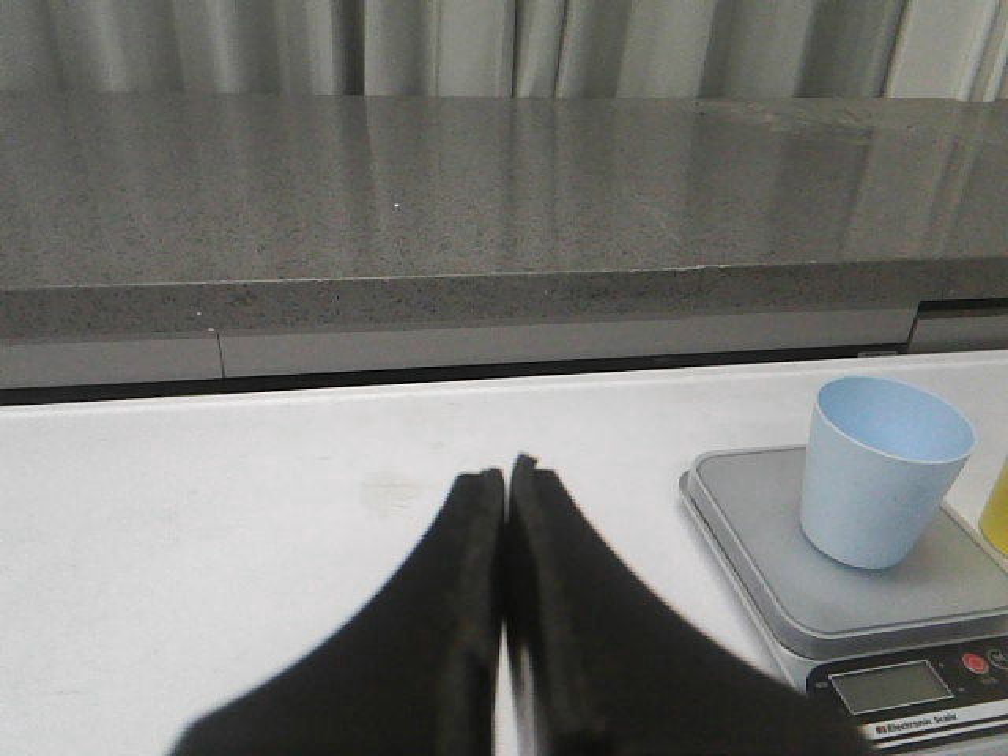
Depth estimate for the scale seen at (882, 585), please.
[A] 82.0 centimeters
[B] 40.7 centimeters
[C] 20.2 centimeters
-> B
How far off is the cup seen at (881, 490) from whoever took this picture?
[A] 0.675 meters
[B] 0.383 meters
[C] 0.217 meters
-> B
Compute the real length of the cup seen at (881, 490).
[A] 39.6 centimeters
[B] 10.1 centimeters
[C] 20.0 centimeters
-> B
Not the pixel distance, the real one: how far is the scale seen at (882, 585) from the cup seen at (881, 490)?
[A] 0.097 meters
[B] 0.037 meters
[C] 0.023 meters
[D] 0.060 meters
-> D
